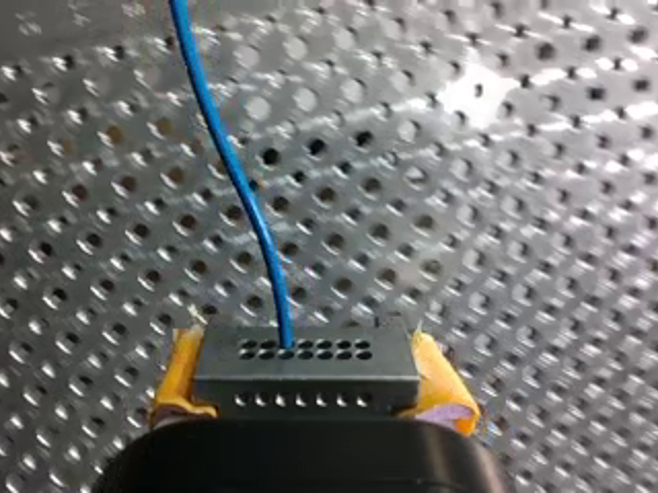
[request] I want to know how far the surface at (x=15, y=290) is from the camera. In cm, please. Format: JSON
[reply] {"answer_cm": 25.2}
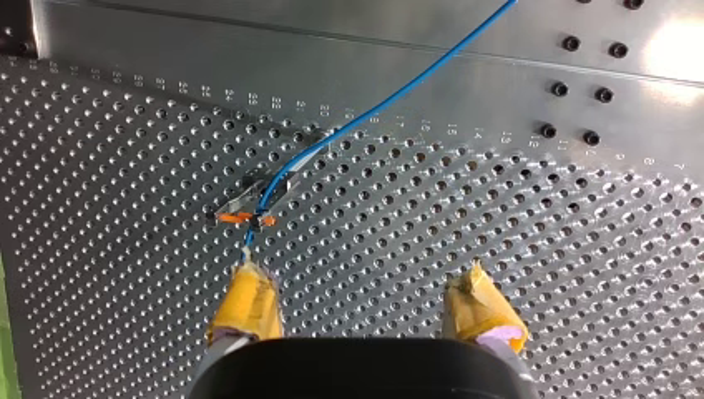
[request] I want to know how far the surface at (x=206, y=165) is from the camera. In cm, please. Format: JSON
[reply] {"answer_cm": 43.5}
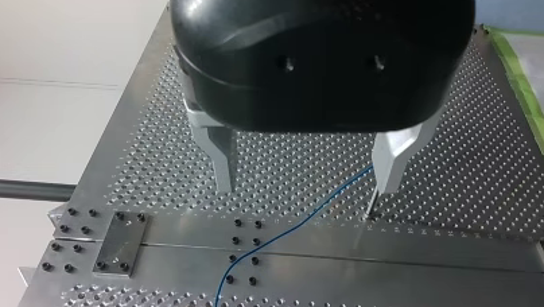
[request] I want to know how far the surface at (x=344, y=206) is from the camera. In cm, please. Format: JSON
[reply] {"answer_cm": 63.2}
